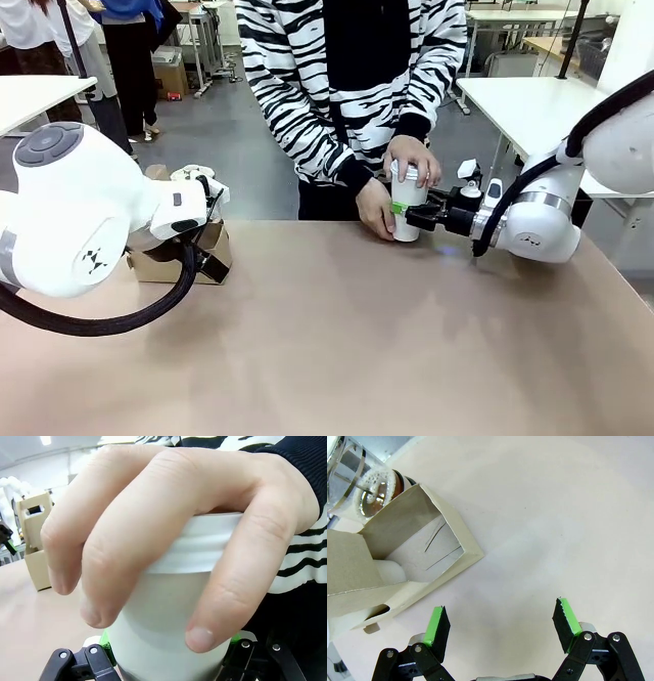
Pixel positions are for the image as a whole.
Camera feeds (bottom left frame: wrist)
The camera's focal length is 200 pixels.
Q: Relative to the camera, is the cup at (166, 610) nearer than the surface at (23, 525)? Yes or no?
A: Yes
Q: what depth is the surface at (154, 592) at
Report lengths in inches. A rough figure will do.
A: Roughly 3 in
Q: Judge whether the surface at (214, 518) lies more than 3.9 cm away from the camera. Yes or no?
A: Yes
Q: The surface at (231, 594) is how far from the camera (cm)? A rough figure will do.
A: Roughly 6 cm
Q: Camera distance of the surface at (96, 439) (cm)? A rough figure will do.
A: Roughly 462 cm
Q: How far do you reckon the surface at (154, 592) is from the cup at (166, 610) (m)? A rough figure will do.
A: Roughly 0.01 m
